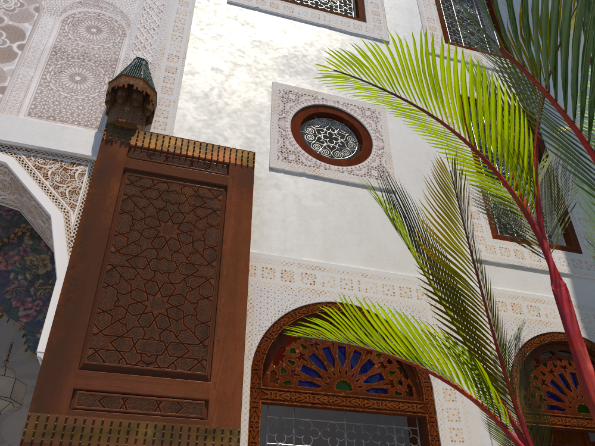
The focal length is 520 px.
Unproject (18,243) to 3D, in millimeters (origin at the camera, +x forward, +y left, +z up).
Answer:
(2029, 1078, -79)

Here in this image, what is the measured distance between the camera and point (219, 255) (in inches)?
71.4

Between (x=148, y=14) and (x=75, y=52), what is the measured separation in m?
0.46

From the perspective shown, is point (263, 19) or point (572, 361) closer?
point (572, 361)

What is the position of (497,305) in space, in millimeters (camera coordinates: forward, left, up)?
(2075, -804, -331)

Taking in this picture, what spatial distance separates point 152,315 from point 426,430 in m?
0.98

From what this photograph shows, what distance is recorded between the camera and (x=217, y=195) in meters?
1.98

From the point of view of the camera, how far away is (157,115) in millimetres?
2239

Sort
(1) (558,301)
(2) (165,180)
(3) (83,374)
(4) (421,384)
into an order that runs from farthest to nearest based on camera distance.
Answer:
(2) (165,180) → (4) (421,384) → (3) (83,374) → (1) (558,301)

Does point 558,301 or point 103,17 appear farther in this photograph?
point 103,17

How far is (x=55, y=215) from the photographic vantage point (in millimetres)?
1812

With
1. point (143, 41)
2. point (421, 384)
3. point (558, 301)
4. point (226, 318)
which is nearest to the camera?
point (558, 301)

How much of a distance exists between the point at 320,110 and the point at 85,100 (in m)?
1.02

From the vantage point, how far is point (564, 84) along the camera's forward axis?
1068 millimetres

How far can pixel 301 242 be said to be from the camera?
203 centimetres

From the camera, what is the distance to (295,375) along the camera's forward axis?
66.9 inches

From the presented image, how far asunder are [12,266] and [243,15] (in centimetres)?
170

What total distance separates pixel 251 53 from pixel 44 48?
3.00 feet

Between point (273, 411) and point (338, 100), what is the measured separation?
2.44m

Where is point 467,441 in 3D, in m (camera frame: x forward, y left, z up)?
(1.67, -0.57, -0.73)

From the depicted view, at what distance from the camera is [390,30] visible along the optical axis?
10.3ft

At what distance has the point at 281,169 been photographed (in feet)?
7.35

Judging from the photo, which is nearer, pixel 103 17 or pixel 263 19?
pixel 103 17
